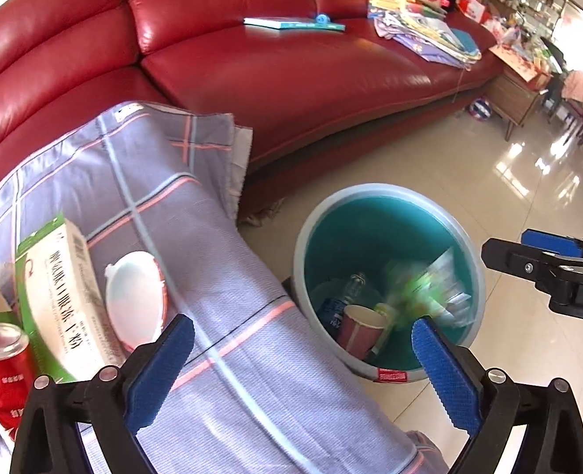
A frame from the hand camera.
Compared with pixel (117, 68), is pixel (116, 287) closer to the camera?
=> yes
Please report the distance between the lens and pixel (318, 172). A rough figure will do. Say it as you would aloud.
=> seventy centimetres
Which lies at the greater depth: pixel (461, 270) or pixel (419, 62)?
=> pixel (419, 62)
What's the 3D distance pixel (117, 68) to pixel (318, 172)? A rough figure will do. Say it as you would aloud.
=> seventy-one centimetres
